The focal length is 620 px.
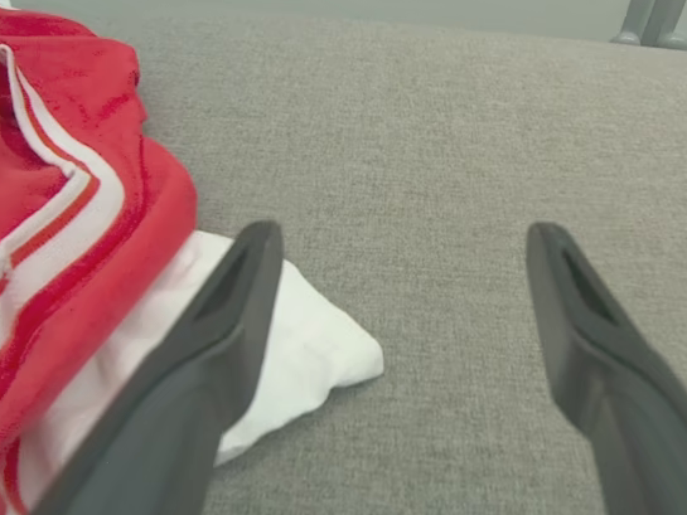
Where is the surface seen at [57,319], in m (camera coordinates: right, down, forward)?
(-0.065, 0.014, 0.146)

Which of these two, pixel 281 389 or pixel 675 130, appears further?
pixel 675 130

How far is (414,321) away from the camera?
0.608 feet

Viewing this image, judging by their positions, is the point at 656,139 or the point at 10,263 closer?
the point at 10,263

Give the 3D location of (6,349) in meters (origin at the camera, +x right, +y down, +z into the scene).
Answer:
(-0.075, 0.021, 0.144)

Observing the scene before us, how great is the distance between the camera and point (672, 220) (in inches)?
8.70

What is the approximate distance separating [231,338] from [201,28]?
28.2 cm

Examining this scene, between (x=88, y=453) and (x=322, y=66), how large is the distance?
0.847ft

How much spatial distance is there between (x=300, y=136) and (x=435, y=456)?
0.468 feet

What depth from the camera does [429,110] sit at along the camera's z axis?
270 mm

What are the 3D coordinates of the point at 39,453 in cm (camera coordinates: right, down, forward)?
(-6.4, 4.2, 13.7)

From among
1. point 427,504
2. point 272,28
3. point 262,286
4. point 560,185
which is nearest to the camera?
point 262,286

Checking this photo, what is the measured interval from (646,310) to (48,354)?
0.551 ft

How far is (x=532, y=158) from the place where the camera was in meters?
0.25

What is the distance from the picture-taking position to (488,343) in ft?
0.59

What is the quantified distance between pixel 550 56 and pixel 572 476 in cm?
24.8

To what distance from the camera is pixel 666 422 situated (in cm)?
7.0

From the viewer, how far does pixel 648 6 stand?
66.3 centimetres

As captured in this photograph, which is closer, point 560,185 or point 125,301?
point 125,301

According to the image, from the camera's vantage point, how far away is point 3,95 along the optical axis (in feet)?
0.73

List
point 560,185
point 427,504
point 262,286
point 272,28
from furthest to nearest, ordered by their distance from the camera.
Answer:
point 272,28 > point 560,185 > point 427,504 > point 262,286

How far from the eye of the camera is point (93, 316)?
149 millimetres

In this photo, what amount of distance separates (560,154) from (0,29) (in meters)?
0.23
